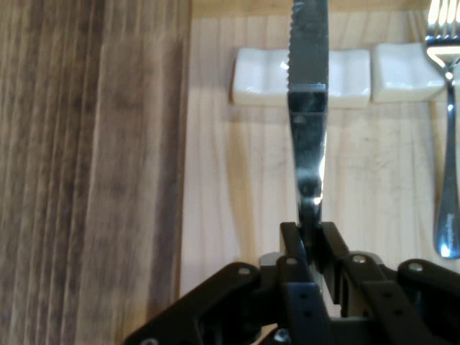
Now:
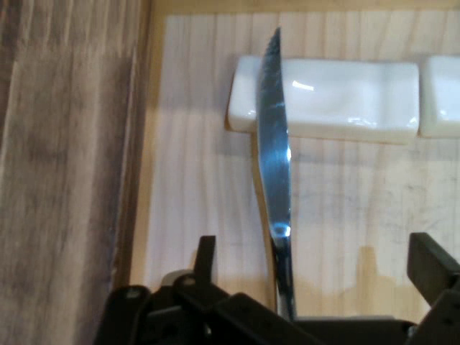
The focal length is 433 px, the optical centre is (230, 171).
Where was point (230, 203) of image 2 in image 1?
[236, 157]
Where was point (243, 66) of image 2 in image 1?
[242, 55]
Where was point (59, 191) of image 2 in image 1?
[139, 128]
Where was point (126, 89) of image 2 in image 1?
[179, 61]
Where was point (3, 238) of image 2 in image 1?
[103, 159]
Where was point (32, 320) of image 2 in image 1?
[127, 208]
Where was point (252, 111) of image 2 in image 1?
[250, 87]
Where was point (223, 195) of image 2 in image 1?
[230, 152]
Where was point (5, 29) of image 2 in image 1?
[90, 23]
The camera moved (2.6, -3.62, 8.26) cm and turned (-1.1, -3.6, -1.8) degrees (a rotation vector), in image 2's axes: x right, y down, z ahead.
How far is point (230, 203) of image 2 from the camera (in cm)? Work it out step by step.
In image 1: (236, 157)
Lens distortion: small
With the camera's turn undone = (236, 157) rotated by (1.1, 3.6, 1.8) degrees = (264, 149)
Disparity in y = 149 - 203 = -54 px
Pixels from centre = 149 - 171 = -22 px
Depth = (focal length × move down - pixels from centre × move ahead) / disparity = (433 × (-3.62) - (-22) × 8.26) / (-54) = (-1567.46 - (-181.72)) / (-54) = -1385.74 / (-54) = 25.7 cm
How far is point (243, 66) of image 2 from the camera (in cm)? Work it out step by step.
In image 1: (242, 55)
Lens distortion: small
With the camera's turn undone = (242, 55) rotated by (1.1, 3.6, 1.8) degrees = (273, 46)
Disparity in x = 273 - 243 = 30 px
Pixels from centre = 273 - 230 = 43 px
Depth = (focal length × move right - pixels from centre × move ahead) / disparity = (433 × 2.6 - 43 × 8.26) / 30 = (1125.8 - 355.18) / 30 = 770.62 / 30 = 25.7 cm
